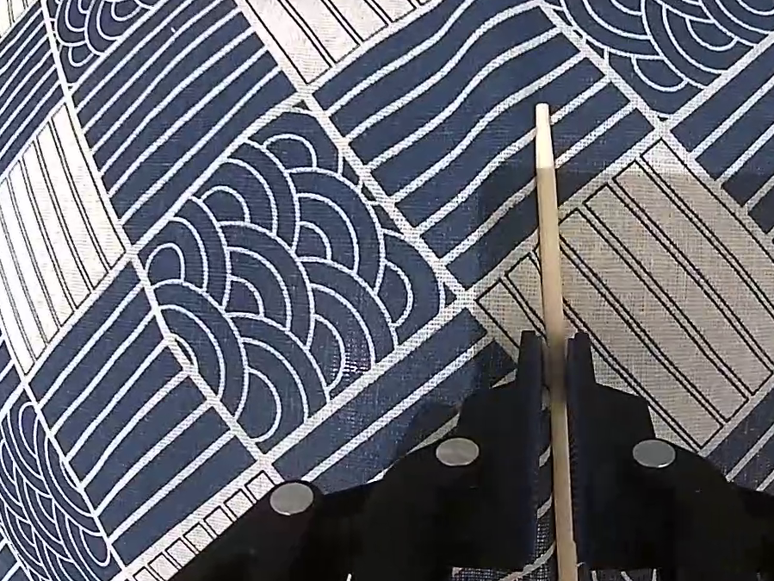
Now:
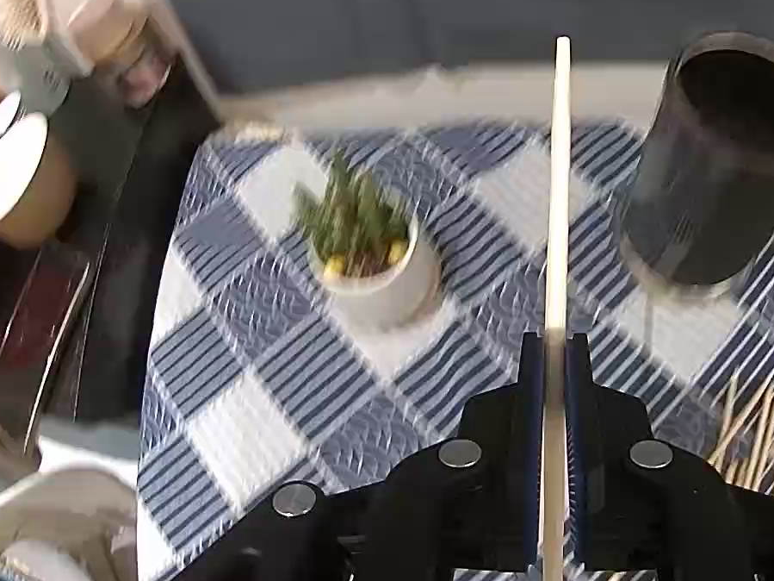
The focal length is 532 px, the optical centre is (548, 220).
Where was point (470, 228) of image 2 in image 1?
out of view
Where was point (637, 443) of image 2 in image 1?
on the gripper
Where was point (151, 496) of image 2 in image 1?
out of view
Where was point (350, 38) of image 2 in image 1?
out of view
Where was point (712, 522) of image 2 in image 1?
on the gripper
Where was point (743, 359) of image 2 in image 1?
out of view
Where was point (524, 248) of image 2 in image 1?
out of view
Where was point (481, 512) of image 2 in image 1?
on the gripper
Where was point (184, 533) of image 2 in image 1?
out of view
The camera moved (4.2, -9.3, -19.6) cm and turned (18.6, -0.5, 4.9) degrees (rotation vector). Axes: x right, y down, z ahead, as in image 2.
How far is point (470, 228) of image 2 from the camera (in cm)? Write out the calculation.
In image 1: out of view, so can't triangulate
Depth ≈ 39.8 cm
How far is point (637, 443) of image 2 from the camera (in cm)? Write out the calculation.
In image 1: it moves with the camera, so can't triangulate
Depth ≈ 7.8 cm
